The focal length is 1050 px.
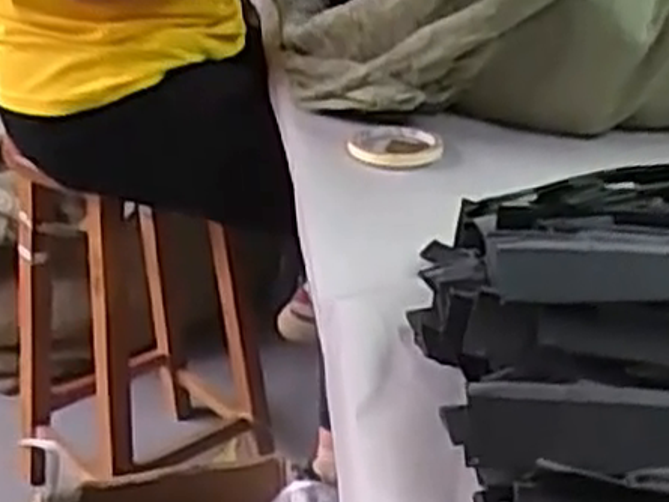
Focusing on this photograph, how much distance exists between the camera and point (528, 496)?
1.695 ft

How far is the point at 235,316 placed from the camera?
165.9cm

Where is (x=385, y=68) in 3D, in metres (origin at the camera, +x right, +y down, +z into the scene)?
(0.053, -0.177, 1.041)

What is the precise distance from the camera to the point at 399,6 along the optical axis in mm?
1008

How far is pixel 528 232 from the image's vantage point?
0.594 meters

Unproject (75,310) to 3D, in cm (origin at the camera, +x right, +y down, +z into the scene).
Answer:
(-42.2, 10.2, 188.5)

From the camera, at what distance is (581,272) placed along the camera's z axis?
564 mm

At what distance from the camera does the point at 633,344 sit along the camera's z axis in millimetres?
547

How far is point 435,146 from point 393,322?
0.324 metres

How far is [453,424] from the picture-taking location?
645 mm

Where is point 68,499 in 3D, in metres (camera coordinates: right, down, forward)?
(-0.303, 0.293, 1.304)

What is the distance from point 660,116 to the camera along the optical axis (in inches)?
42.51

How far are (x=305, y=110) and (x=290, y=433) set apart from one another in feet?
3.409

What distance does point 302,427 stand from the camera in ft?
6.646
